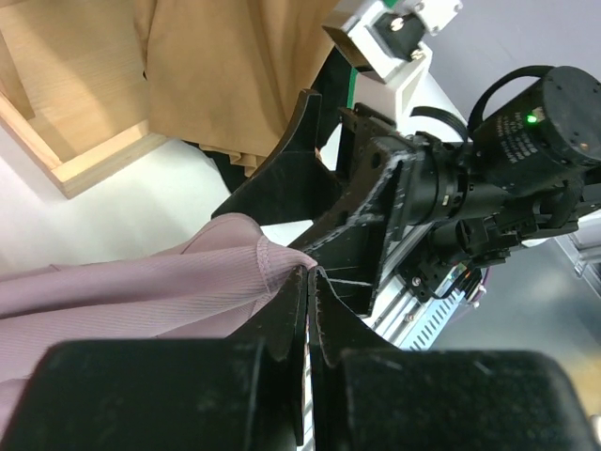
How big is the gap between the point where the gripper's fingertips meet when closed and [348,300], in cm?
7.2

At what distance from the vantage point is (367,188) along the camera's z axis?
0.580ft

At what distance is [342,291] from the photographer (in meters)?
0.209

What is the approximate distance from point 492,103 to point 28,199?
75.5cm

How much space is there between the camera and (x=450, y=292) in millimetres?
568

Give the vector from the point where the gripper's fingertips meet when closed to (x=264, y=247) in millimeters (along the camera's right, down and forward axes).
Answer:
(-18, -10, 7)

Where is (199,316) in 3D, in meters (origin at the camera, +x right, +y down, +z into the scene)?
(-0.048, 0.041, 0.166)

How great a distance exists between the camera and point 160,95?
1.221 feet

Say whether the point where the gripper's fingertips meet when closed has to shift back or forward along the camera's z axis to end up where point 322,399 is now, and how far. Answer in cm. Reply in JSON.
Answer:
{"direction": "back", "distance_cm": 9.5}

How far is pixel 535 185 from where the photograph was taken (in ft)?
0.699

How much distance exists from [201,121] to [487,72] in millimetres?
553

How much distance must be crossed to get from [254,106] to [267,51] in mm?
65

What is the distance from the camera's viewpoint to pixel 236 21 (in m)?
0.390

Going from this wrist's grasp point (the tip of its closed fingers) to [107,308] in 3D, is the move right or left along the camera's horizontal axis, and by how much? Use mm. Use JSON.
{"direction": "left", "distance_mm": 97}

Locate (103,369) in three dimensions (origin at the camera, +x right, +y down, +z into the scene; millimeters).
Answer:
(-18, 13, 32)

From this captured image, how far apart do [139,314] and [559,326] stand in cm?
74.0

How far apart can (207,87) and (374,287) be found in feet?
1.018

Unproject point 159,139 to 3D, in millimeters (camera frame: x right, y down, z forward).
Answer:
(-171, -101, 426)

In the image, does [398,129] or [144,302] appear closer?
[144,302]

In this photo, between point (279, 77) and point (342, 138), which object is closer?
point (342, 138)

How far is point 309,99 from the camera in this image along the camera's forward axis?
0.835ft

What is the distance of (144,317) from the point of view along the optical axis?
0.552ft

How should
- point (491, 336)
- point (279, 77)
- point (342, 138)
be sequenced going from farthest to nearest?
point (491, 336) > point (279, 77) > point (342, 138)

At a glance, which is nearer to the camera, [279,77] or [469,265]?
[279,77]

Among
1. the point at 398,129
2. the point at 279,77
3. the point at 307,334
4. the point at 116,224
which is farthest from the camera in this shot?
the point at 279,77

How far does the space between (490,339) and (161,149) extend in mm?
563

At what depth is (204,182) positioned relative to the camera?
0.458m
